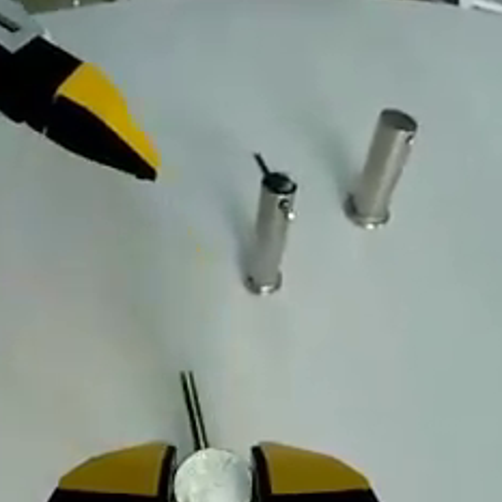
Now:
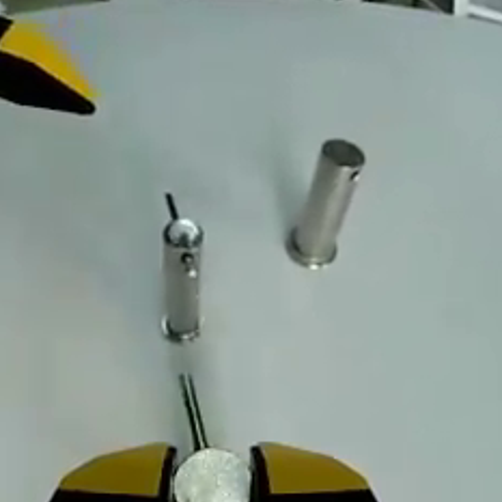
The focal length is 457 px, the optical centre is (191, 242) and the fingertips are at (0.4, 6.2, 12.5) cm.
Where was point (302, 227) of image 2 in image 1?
[360, 190]
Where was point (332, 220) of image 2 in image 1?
[388, 182]
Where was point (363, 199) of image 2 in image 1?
[405, 169]
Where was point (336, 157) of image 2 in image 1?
[393, 122]
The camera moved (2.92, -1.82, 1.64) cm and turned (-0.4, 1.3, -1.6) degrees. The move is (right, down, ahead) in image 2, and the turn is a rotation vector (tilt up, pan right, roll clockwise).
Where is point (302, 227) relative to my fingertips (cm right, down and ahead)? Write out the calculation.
Match in image 1: (360, 190)
Lens distortion: too large to triangulate
Estimated depth ~ 21.2 cm
Right of the camera ~ 5.3 cm
Down from the camera ~ -0.7 cm
Offset = (right, down, depth) - fingertips = (5.3, -0.7, 21.2) - (0.4, 6.2, 12.5) = (4.9, -6.9, 8.7) cm
If I closed now, would that point be between the fingertips? no
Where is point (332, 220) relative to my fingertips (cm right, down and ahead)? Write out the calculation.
Match in image 1: (388, 182)
Lens distortion: too large to triangulate
Estimated depth ~ 19.8 cm
Right of the camera ~ 6.4 cm
Down from the camera ~ -1.0 cm
Offset = (right, down, depth) - fingertips = (6.4, -1.0, 19.8) - (0.4, 6.2, 12.5) = (6.0, -7.2, 7.3) cm
If I closed now, would that point be between the fingertips? no
